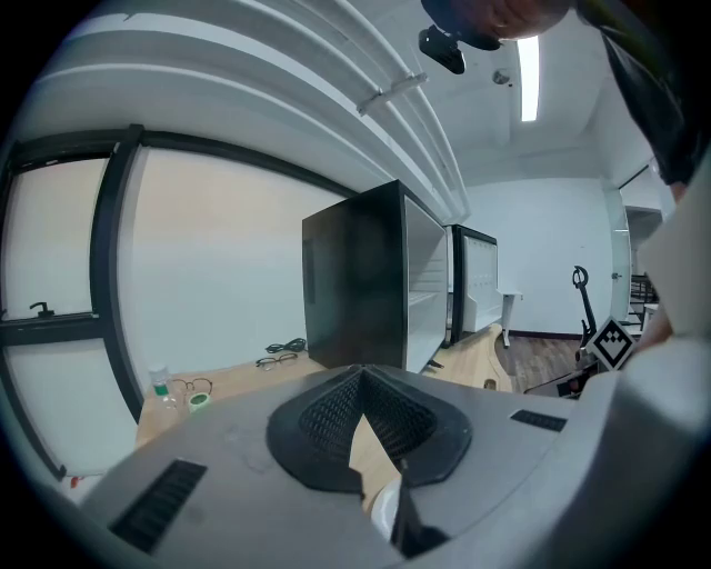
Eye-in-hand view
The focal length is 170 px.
<question>What's the depth of the spot at pixel (344,135) in this frame? Answer in a sentence.</question>
<answer>The spot at pixel (344,135) appears at a camera distance of 848 mm.</answer>
<question>Looking at this photo, what's the depth of the spot at pixel (234,371)? Answer in a sentence.</question>
<answer>In camera coordinates, the spot at pixel (234,371) has a depth of 435 mm.</answer>
<question>How far away from the viewer does the spot at pixel (328,290) sit? Answer in a sentence.</question>
<answer>Seen from the camera, the spot at pixel (328,290) lies at a depth of 430 mm.</answer>
<question>Which lies at a shorter distance from the camera: the spot at pixel (347,249) or the spot at pixel (352,415)? Answer in a sentence.</question>
<answer>Out of the spot at pixel (347,249) and the spot at pixel (352,415), closest to the camera is the spot at pixel (352,415).</answer>
<question>what is distance of the spot at pixel (250,206) to the camera
Answer in a sentence.</question>
<answer>The distance between the lens and the spot at pixel (250,206) is 757 mm.</answer>
<question>Depth to the spot at pixel (371,176), please. Answer in a sentence.</question>
<answer>Seen from the camera, the spot at pixel (371,176) lies at a depth of 1109 mm.</answer>
<question>Estimate how far the spot at pixel (250,206) lies from the spot at pixel (371,176) in the physical scene. Answer in a sentence.</question>
<answer>distance from the spot at pixel (371,176) to the spot at pixel (250,206) is roughly 847 mm</answer>
